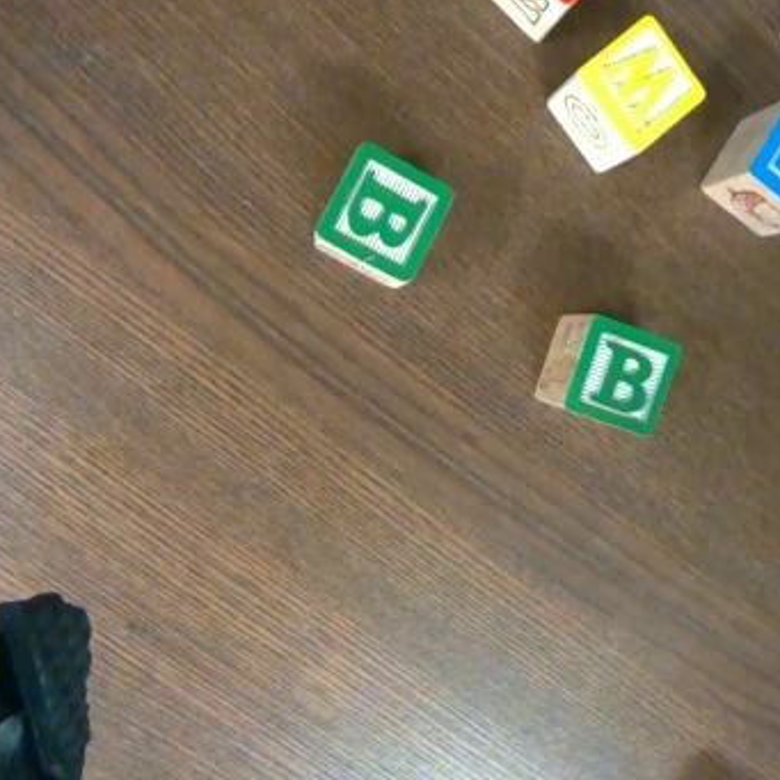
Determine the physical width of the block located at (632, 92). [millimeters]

39

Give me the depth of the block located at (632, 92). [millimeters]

216

